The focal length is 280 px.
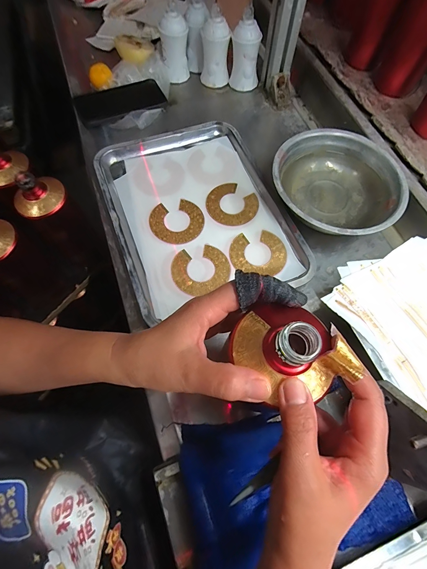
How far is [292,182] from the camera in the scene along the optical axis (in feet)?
1.571

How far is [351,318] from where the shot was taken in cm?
33.6

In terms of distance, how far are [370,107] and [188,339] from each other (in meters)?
0.593

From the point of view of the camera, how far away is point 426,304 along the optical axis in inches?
13.72

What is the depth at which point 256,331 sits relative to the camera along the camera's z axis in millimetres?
203

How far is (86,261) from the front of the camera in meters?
0.557

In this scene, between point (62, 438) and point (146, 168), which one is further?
point (146, 168)

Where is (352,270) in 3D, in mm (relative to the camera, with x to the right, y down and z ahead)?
(176, -17, 357)

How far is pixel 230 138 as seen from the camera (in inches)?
20.18

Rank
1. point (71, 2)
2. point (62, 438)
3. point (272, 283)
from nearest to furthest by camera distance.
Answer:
point (272, 283) → point (62, 438) → point (71, 2)

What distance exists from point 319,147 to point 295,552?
51.6 cm

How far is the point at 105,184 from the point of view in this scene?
443 mm

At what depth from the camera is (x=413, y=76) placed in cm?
52.7

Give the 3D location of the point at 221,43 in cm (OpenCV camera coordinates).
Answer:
(1.5, -44.9, 52.5)

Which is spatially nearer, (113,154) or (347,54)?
(113,154)

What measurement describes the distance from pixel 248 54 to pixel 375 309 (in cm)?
52.0

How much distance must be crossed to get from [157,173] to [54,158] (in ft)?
3.995

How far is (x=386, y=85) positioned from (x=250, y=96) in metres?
0.263

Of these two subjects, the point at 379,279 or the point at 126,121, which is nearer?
the point at 379,279

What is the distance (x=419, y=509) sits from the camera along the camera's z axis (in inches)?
12.00

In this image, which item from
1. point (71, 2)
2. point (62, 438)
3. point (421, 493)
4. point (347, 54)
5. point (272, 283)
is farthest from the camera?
point (71, 2)

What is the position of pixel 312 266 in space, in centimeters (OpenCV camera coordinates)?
(14.3, -2.6, 40.9)

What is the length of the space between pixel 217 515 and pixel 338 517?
0.501 feet
